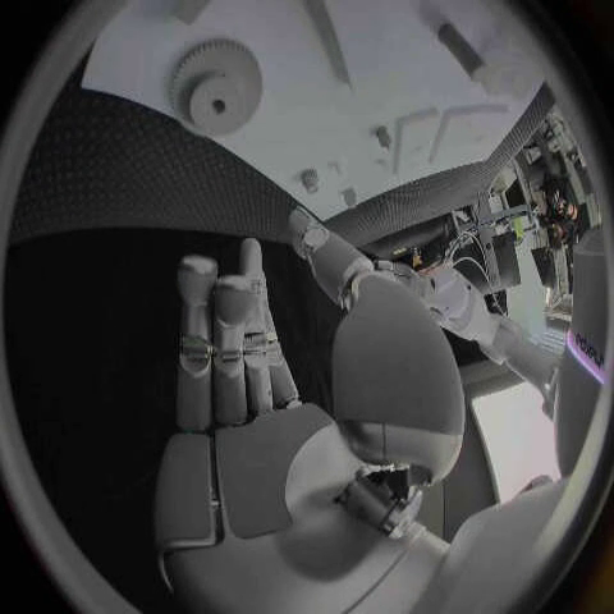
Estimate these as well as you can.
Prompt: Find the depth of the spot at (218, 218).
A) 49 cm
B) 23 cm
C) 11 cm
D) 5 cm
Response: B

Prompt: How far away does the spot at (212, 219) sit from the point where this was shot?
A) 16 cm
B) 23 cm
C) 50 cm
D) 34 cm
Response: B

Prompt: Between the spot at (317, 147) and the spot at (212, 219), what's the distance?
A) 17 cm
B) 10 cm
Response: A

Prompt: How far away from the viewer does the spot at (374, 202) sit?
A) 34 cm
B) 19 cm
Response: A

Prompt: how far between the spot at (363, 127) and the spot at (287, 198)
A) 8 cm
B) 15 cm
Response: B

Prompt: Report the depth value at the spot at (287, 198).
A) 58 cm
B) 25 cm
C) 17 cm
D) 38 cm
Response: B

